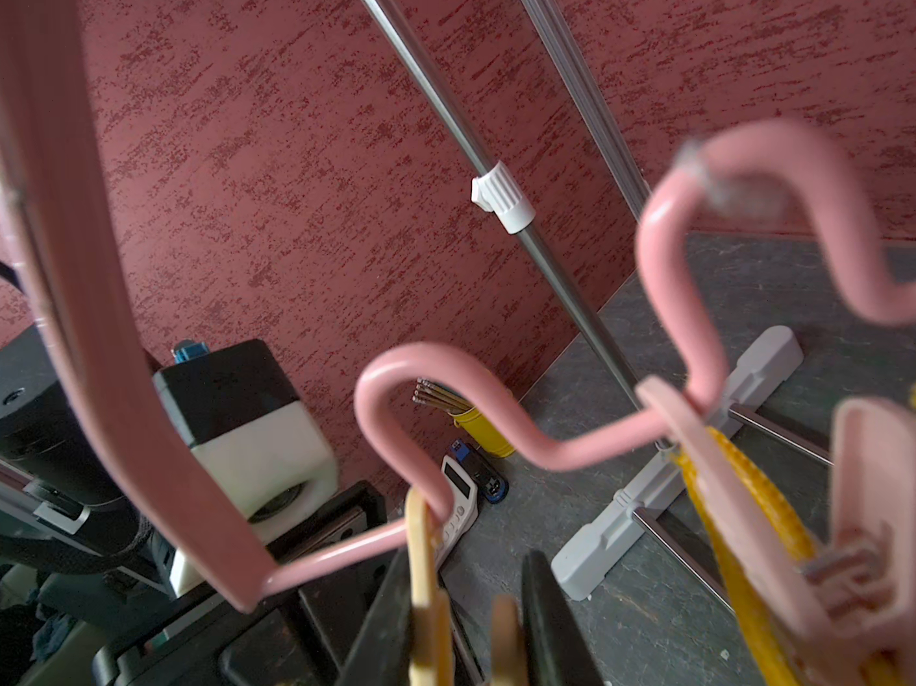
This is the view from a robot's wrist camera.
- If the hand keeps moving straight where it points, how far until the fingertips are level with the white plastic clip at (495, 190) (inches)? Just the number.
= 11.9
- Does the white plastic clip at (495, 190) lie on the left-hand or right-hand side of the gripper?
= right
